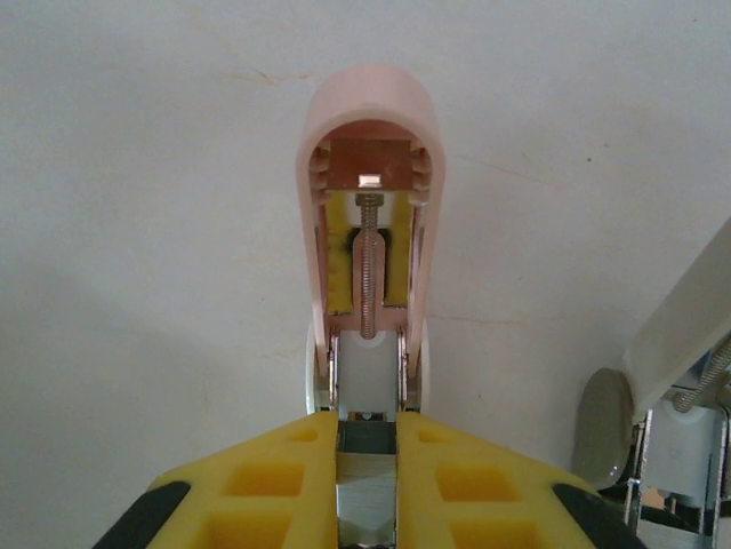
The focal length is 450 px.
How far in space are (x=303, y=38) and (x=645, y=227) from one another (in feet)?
0.40

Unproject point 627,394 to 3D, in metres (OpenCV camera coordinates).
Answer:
(0.055, 0.025, 0.092)

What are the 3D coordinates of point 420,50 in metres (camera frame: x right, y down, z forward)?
(0.018, -0.072, 0.143)

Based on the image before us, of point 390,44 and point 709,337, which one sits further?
point 390,44

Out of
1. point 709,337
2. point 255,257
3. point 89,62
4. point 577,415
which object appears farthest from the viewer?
point 89,62

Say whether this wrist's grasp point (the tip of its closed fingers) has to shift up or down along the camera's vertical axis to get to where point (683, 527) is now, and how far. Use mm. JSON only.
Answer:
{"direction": "down", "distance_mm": 18}

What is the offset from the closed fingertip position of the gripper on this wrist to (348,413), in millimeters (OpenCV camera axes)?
(-5, -2, 7)

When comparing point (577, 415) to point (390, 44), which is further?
point (390, 44)

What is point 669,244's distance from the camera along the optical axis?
0.395 feet

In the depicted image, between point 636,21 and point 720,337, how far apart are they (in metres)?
0.11

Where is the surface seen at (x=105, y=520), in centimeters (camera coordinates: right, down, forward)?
(-7.0, 6.7, 12.1)

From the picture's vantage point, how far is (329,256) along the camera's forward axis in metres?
0.09

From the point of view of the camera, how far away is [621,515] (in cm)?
9.2

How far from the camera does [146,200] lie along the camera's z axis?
0.465ft

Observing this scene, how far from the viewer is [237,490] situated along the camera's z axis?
69 millimetres

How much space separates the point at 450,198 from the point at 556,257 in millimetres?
34

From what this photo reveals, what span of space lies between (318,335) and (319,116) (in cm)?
4.6

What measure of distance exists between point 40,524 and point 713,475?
16.4 centimetres

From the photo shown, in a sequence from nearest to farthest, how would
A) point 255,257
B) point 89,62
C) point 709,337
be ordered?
1. point 709,337
2. point 255,257
3. point 89,62

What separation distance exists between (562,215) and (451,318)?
43mm

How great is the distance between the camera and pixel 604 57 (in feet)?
0.44

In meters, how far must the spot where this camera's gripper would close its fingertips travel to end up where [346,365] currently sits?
0.02

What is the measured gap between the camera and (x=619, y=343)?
116 mm

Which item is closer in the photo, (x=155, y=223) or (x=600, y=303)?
(x=600, y=303)

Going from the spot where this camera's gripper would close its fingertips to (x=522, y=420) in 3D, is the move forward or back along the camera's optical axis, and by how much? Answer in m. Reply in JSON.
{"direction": "forward", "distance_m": 0.020}

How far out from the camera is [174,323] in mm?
131

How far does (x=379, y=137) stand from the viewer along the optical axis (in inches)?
2.76
